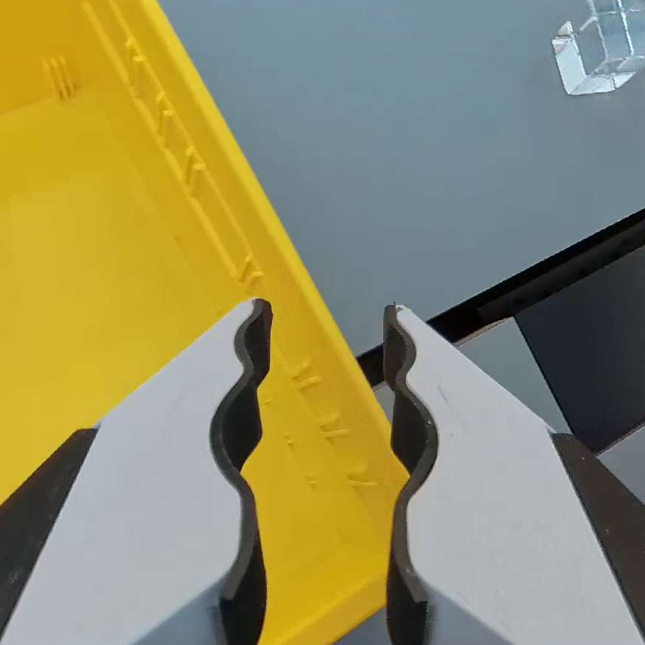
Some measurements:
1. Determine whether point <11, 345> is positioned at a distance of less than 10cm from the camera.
no
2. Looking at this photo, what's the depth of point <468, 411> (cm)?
9.9cm
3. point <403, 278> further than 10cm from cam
yes
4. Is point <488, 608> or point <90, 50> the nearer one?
point <488, 608>
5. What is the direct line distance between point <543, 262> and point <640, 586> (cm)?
31.5cm
